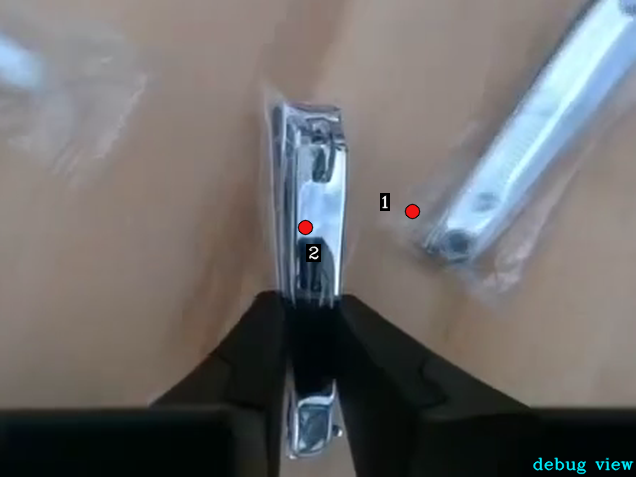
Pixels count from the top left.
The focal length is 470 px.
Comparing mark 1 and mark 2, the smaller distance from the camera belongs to mark 2.
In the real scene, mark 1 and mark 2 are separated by 37 mm, point to point.
